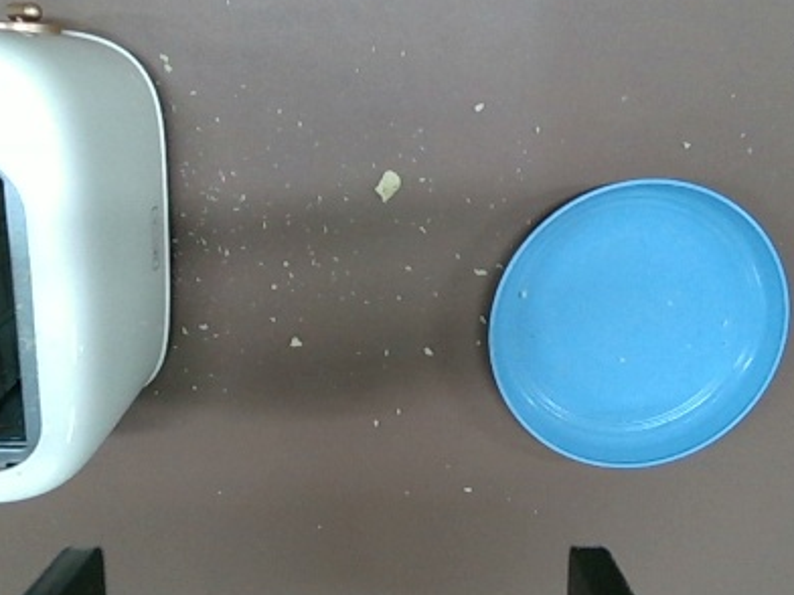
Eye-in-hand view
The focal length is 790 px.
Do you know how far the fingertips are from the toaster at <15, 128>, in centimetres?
25 cm
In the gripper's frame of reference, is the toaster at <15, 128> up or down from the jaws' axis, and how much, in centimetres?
up by 11 cm
